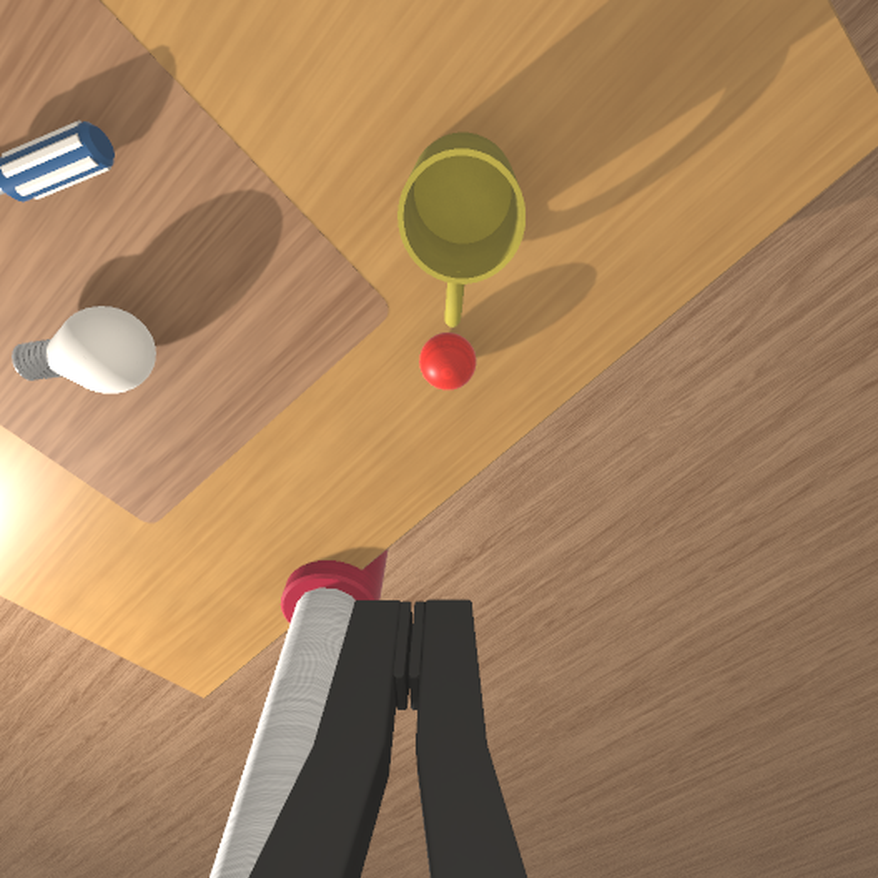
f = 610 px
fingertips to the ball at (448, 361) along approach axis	0.29 m
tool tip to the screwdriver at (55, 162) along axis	0.31 m
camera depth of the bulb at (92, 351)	0.39 m
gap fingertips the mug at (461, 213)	0.33 m
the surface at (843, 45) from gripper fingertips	0.41 m
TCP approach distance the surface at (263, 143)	0.33 m
